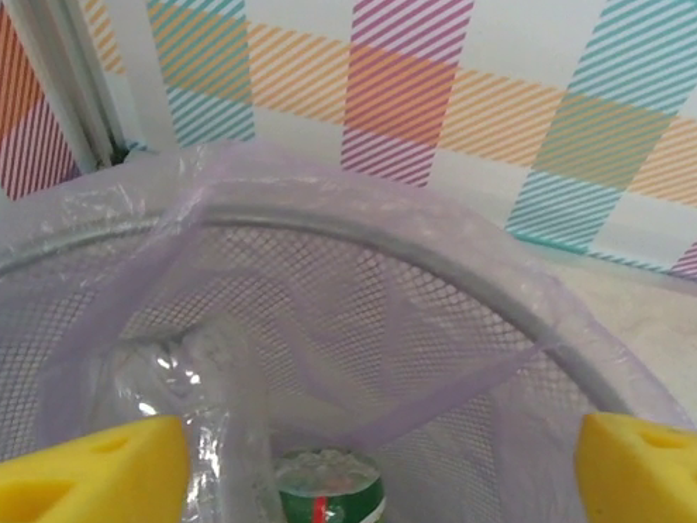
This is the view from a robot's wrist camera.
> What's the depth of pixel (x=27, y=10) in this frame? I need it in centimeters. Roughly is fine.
roughly 45 centimetres
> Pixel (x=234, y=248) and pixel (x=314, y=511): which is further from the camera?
pixel (x=314, y=511)
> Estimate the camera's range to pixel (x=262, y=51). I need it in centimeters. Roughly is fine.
roughly 46 centimetres
